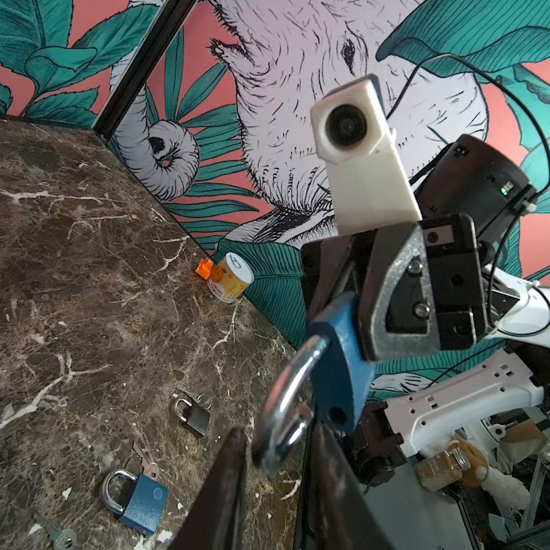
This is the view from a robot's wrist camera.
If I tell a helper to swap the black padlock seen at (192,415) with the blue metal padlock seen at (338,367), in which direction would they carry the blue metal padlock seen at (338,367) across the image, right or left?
Left
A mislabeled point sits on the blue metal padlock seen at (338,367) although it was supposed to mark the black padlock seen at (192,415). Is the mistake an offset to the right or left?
Right
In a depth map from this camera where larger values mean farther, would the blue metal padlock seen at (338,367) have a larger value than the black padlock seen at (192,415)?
No
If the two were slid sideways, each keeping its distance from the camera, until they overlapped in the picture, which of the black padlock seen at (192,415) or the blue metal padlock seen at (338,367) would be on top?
The blue metal padlock
